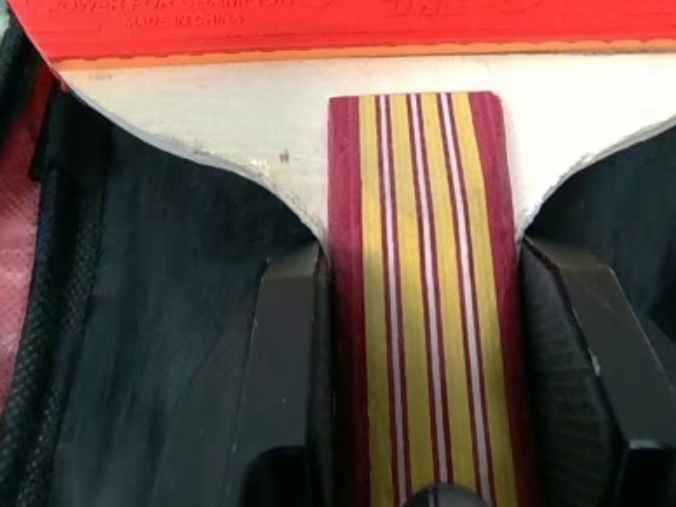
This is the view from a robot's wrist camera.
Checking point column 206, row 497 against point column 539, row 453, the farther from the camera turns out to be point column 539, row 453.
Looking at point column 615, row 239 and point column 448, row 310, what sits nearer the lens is point column 448, row 310.
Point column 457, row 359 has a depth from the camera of 83 millimeters.
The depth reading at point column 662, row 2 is 104 millimeters.
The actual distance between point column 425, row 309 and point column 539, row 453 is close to 21 millimeters.
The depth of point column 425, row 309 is 84 millimeters.
